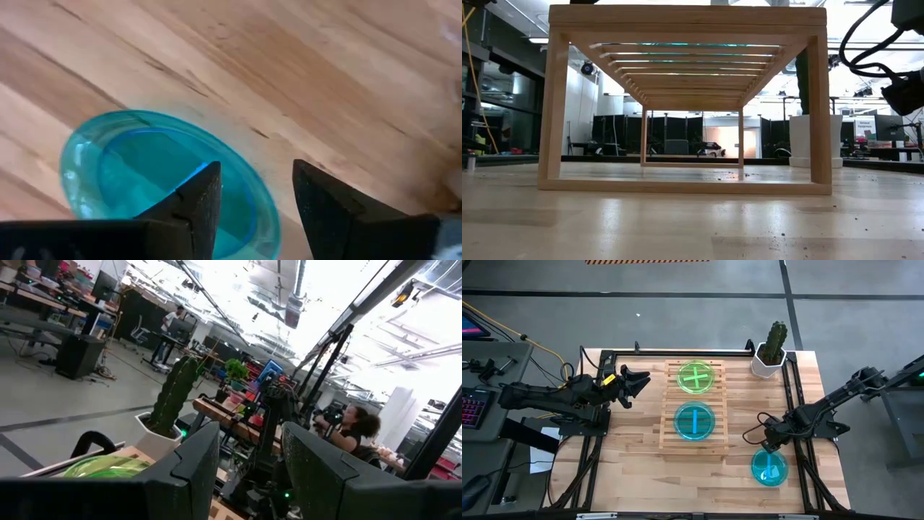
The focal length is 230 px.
(1) The blue plate at (144, 173), relative to the gripper: left side or right side?
Solution: left
(2) Find how much the blue plate at (144, 173) is above or below the end effector axis, per the wrist camera. In metres, please. Leave out the unit. Positive means down.
Solution: 0.030
(3) Tell me how much farther the gripper must advance to line up with the blue plate at (144, 173). In metres, please. Leave out the unit.
Solution: 0.047
